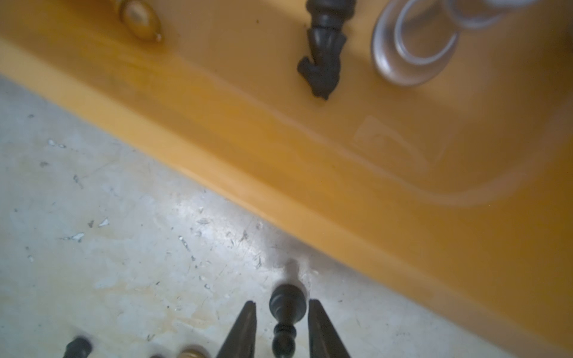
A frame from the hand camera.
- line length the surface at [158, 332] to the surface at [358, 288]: 5 inches
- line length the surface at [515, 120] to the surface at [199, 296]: 7 inches
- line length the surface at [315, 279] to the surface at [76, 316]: 7 inches
